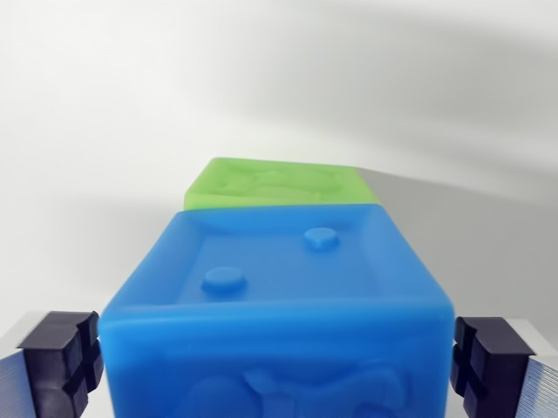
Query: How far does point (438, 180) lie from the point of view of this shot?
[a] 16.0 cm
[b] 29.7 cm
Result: a
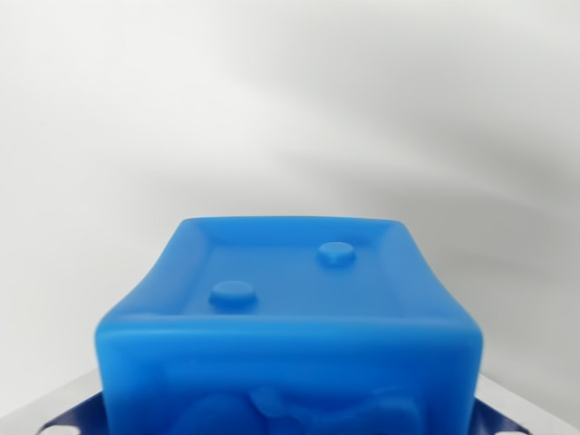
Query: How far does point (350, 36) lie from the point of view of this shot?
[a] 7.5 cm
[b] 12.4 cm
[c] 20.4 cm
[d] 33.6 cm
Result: c
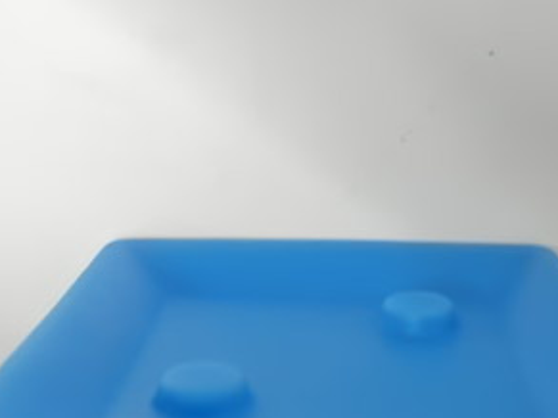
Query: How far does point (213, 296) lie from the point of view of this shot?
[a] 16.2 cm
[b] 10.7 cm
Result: b
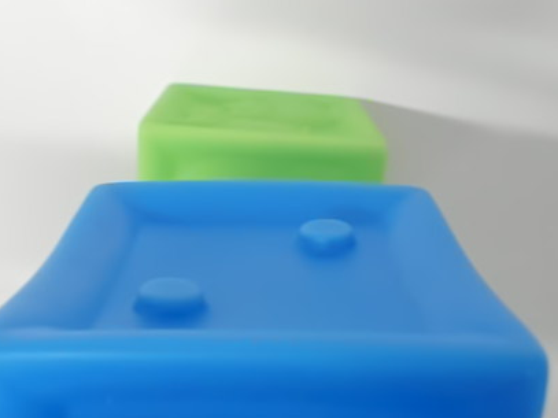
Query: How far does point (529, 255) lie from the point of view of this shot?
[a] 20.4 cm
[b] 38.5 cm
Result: a
